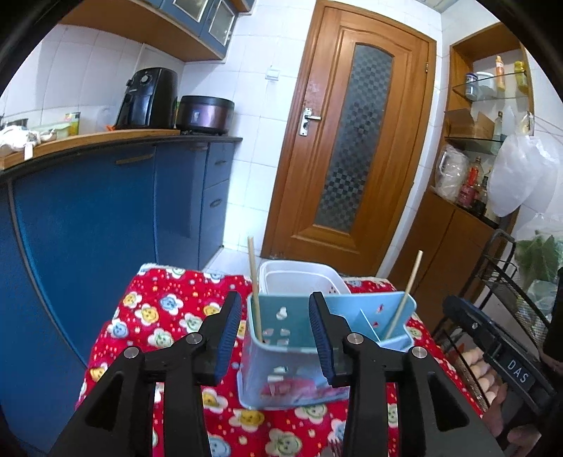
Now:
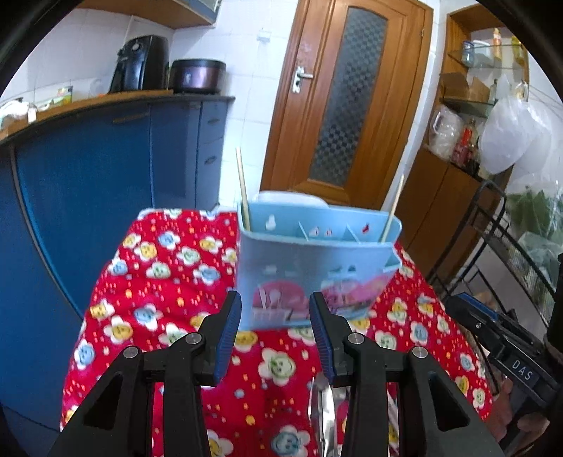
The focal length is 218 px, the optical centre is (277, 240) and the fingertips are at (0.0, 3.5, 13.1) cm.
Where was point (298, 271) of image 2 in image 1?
[310, 368]
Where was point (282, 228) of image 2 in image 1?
[293, 318]
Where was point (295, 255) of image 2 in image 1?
[308, 359]
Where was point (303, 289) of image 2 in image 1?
[313, 379]
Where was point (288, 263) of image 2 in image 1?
[300, 365]
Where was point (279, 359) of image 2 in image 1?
[285, 438]
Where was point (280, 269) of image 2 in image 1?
[292, 370]
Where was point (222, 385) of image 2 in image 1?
out of view
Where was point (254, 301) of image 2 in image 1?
[263, 390]
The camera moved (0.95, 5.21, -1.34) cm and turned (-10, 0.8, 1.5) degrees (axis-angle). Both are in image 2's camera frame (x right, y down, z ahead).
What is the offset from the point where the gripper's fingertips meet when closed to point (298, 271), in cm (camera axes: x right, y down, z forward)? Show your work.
Match in image 1: (310, 368)
Lens distortion: too large to triangulate
Estimated depth ≈ 18.6 cm
Right of the camera = (x − centre x) × depth / focal length = (298 − 277) × 18.6 / 218 = 1.8 cm
Down from the camera = (y − centre y) × depth / focal length = (271 − 240) × 18.6 / 218 = 2.6 cm
From the fingertips = (right, down, depth) − fingertips = (1.8, 2.6, 18.6) − (0.0, 3.5, 13.1) = (1.8, -0.9, 5.5) cm
Between the fingers? no
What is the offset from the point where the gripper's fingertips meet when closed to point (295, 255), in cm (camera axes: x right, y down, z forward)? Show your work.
Match in image 1: (308, 359)
Lens distortion: too large to triangulate
Estimated depth ≈ 17.5 cm
Right of the camera = (x − centre x) × depth / focal length = (295 − 277) × 17.5 / 218 = 1.4 cm
Down from the camera = (y − centre y) × depth / focal length = (255 − 240) × 17.5 / 218 = 1.2 cm
From the fingertips = (right, down, depth) − fingertips = (1.4, 1.2, 17.5) − (0.0, 3.5, 13.1) = (1.4, -2.3, 4.4) cm
Between the fingers? no
